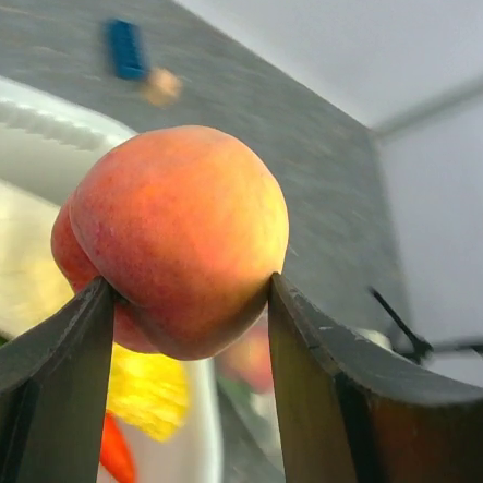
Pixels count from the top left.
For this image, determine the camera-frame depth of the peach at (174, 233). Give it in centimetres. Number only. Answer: 12.3
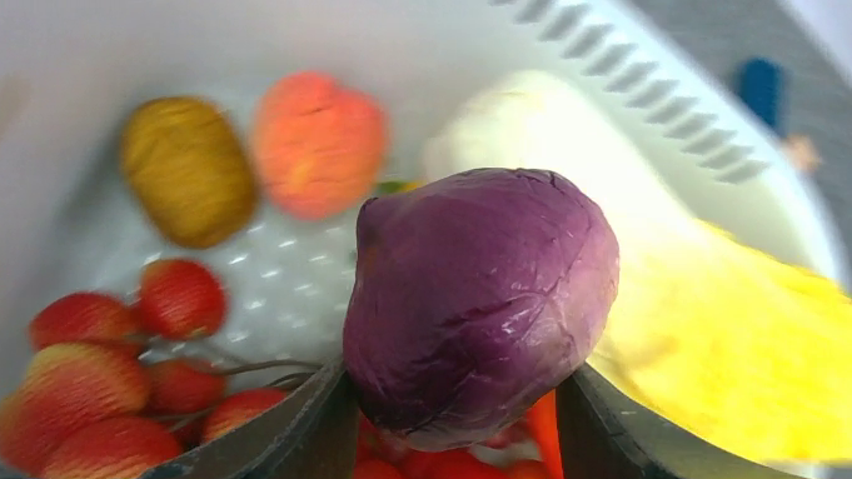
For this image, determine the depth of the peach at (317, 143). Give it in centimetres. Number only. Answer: 23.6
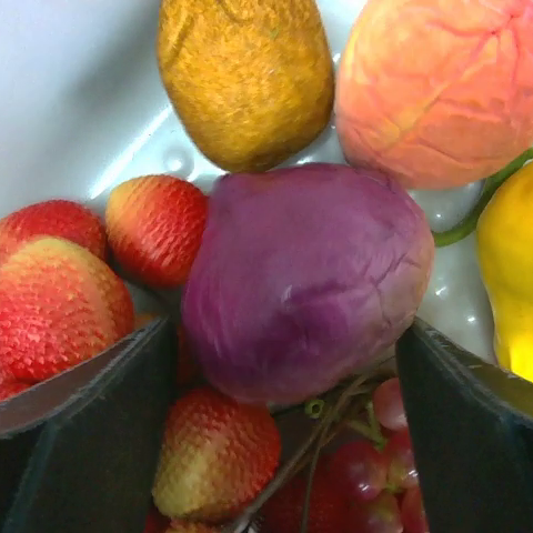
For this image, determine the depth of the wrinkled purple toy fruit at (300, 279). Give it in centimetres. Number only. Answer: 11.1
